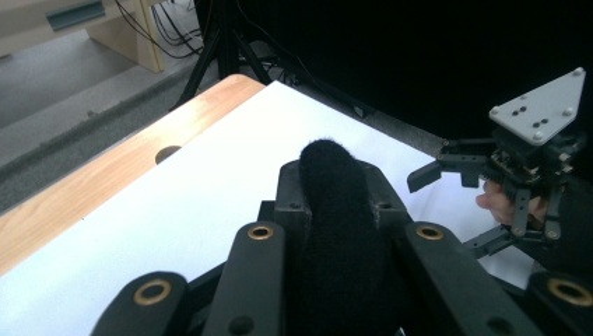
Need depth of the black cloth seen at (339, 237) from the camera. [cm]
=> 7.4 cm
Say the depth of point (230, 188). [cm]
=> 42.6 cm
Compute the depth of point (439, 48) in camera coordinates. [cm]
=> 78.2 cm
